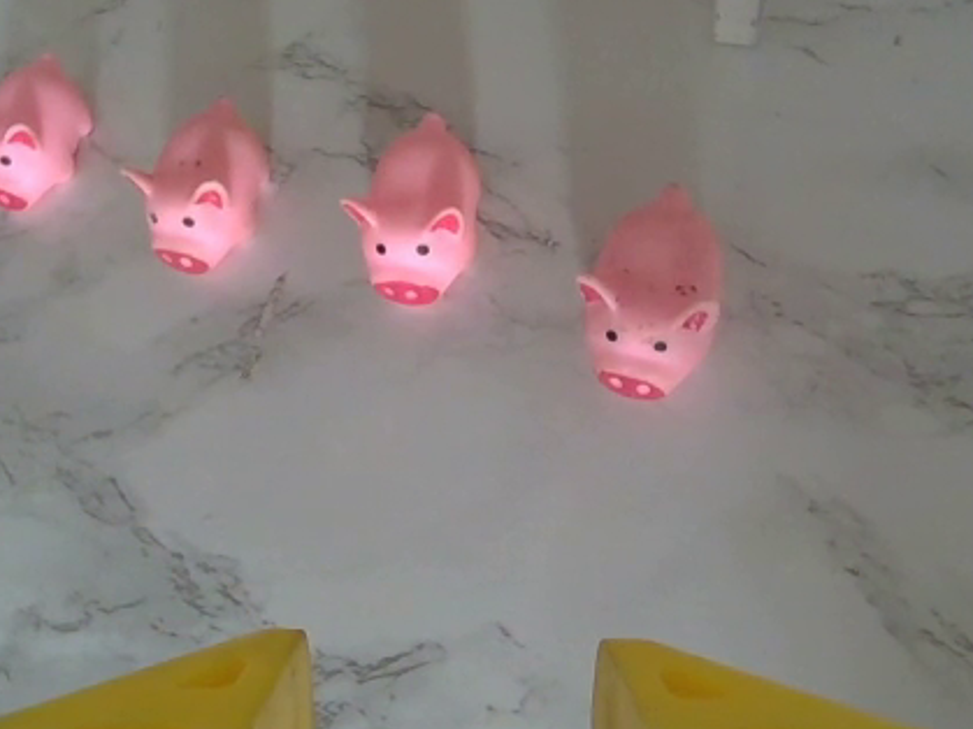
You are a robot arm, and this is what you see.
### If you're looking at the pink pig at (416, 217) in the image and want to look at the pink toy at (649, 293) next, which way do you shift your gaze, left or right? Format: JSON
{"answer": "right"}

### The pink toy would linger in the frame longest under a pan in which direction, left or right? Format: JSON
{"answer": "right"}

